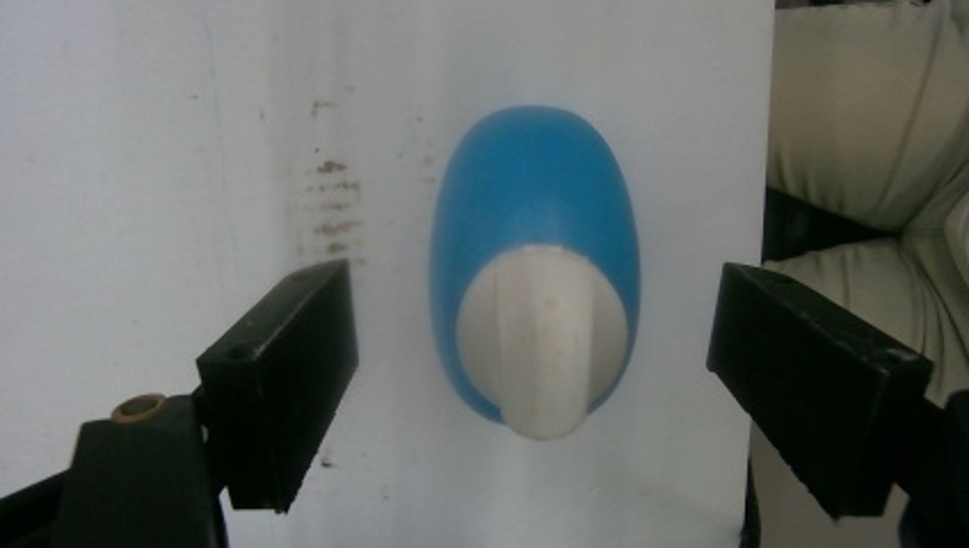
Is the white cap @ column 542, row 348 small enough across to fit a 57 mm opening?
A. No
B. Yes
B

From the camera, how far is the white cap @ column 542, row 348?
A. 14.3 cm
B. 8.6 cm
B

